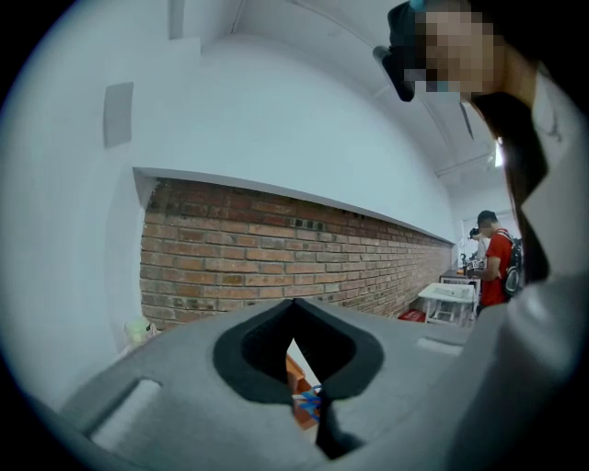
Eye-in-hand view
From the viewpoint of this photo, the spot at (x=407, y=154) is 126.1 cm away.
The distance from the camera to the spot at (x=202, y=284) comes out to 51.3 cm.
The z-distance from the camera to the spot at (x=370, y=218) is 98.5 cm.
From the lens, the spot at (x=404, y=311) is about 115.1 cm away.
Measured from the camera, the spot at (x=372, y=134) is 93.6 cm away.
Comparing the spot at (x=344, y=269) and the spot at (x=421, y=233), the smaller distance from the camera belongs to the spot at (x=344, y=269).
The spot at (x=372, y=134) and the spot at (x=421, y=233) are 139.3 cm apart.
